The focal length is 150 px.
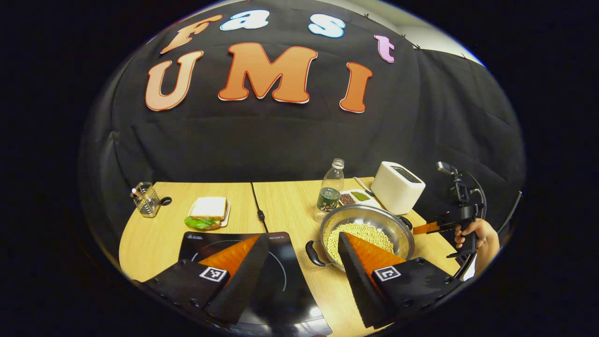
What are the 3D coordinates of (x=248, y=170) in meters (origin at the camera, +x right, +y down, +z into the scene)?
(-0.236, 0.009, 0.677)

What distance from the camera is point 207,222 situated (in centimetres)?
34.1

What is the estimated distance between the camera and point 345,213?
40.2cm

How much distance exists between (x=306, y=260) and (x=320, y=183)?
0.430 m

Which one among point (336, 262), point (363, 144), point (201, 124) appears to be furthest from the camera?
point (363, 144)

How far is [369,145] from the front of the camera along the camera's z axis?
707mm

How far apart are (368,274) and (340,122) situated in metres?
0.661

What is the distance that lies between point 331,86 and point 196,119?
583 mm

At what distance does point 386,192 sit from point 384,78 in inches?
24.56

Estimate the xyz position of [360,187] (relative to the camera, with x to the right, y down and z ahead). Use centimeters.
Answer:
(30.1, 10.5, 68.1)

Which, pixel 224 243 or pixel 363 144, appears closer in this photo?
pixel 224 243

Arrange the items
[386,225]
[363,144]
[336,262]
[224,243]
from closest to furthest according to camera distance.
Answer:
[336,262]
[224,243]
[386,225]
[363,144]

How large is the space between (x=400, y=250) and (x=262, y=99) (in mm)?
738

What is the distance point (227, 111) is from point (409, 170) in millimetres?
1094

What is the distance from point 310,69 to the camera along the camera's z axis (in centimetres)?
47.3

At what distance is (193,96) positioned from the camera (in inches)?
16.62

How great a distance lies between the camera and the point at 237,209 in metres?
0.462

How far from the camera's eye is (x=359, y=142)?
0.691 m

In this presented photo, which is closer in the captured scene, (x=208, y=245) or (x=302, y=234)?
(x=208, y=245)

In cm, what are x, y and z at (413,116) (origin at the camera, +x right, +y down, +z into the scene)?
(69.4, -35.7, 64.9)

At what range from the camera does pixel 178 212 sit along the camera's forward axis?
37.4cm

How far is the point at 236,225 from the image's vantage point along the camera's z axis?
1.294ft

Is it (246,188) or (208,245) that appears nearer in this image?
(208,245)
